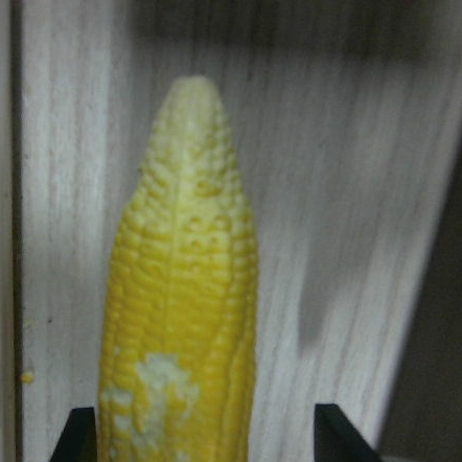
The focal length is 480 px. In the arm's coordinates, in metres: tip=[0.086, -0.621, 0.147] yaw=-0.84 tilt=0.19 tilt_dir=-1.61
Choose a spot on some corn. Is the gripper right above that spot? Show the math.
Corn: pixel (177, 370)
Spot straight below the gripper: (202, 426)
Offset right in the picture ≈ -0.013 m
Offset up in the picture ≈ 0.039 m
Picture right, in the arm's axes = (cos(yaw), sin(yaw)) = (cos(-0.84), sin(-0.84)) = (0.667, -0.745)
Picture up, in the arm's axes = (-sin(yaw), cos(yaw)) = (0.745, 0.667)
Move = offset right × picture right + offset up × picture up = -0.013 × (0.667, -0.745) + 0.039 × (0.745, 0.667) = (0.020, 0.036) m
New position = tip + move = (0.086, -0.621) + (0.020, 0.036) = (0.106, -0.585) m
Length of the move = √(0.020² + 0.036²) = 0.041 m
Lined up (within 0.02 m)? 0.041 ≥ 0.02, so no
